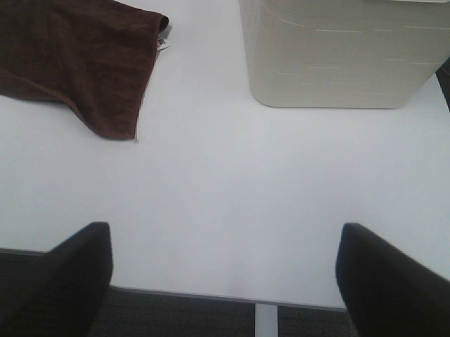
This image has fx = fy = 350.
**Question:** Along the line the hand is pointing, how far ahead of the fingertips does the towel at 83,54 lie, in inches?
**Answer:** 14.9

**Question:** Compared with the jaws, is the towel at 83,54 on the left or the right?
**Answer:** left

